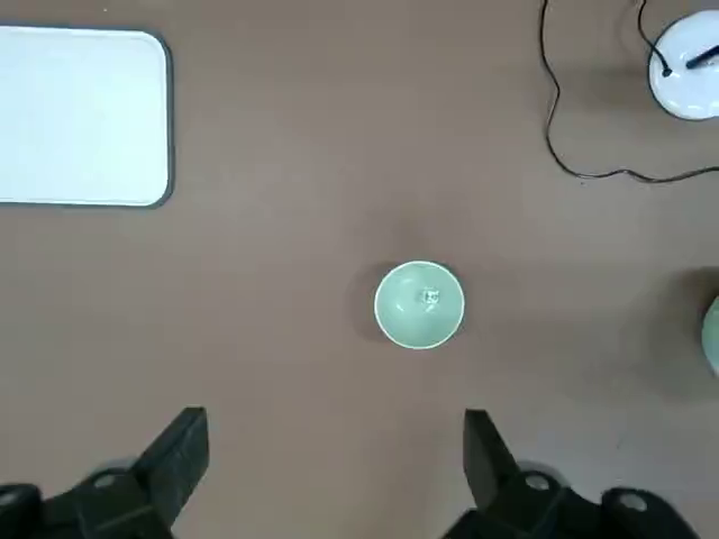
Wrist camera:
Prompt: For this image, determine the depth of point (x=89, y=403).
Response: 26.2 inches

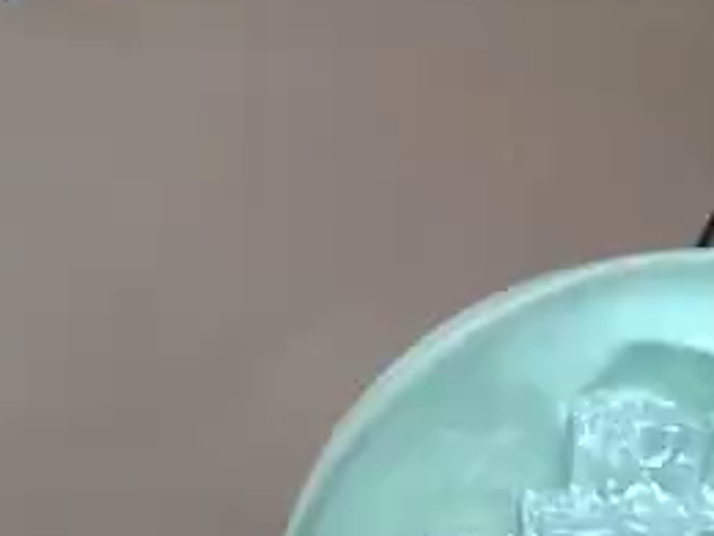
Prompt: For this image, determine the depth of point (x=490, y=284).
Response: 20.7 inches

